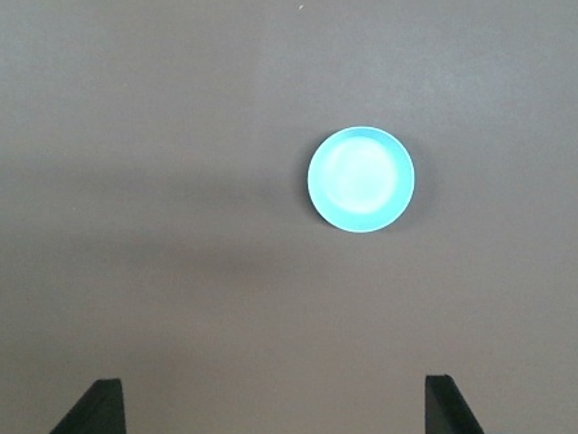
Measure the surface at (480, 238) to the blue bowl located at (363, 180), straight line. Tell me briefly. Roughly 0.161 metres.
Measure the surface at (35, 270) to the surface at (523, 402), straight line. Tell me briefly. Roughly 0.647 metres.
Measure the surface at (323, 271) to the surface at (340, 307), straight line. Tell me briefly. Roughly 0.051 metres.
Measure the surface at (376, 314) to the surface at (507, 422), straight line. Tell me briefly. Roughly 0.225 metres.
